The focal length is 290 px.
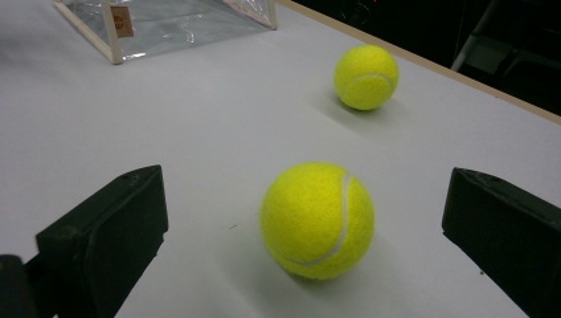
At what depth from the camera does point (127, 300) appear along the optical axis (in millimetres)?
156

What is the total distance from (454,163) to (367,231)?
179 millimetres

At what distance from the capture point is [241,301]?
0.16m

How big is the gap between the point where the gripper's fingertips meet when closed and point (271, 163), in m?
0.13

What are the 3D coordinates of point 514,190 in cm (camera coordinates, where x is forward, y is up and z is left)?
(7.4, -0.8, -6.1)

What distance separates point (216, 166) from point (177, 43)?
234 mm

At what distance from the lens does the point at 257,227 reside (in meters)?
0.20

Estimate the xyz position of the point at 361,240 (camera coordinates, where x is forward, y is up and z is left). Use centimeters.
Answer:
(14.5, -4.1, -4.2)

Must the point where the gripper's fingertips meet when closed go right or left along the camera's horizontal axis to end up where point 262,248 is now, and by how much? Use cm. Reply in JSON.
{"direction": "left", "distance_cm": 2.0}

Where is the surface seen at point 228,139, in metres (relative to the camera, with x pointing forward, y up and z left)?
(0.259, 0.018, 0.046)

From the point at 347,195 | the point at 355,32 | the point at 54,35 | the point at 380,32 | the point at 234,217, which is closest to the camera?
the point at 347,195

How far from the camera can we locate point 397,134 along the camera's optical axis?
296 mm

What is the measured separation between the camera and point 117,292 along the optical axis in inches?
2.56

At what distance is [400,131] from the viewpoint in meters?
0.30

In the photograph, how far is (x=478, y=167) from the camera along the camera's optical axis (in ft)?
0.90

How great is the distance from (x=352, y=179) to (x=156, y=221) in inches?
4.18

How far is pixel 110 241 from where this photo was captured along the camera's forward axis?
63 millimetres

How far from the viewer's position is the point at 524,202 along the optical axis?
6.8 cm

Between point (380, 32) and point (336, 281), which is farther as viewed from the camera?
point (380, 32)

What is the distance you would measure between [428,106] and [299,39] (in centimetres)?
21.5

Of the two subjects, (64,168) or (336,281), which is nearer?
(336,281)

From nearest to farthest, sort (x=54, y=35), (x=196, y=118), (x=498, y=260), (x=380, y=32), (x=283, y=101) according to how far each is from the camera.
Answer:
1. (x=498, y=260)
2. (x=196, y=118)
3. (x=283, y=101)
4. (x=54, y=35)
5. (x=380, y=32)

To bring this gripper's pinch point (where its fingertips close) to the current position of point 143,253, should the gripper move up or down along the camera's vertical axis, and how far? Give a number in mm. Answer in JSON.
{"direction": "down", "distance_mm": 17}

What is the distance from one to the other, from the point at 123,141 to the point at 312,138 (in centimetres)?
16.7

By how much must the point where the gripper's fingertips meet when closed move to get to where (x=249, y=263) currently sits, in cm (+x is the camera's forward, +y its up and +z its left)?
(6.8, -5.7, 2.8)

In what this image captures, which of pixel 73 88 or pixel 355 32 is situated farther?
pixel 355 32

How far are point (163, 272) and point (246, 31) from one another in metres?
0.38
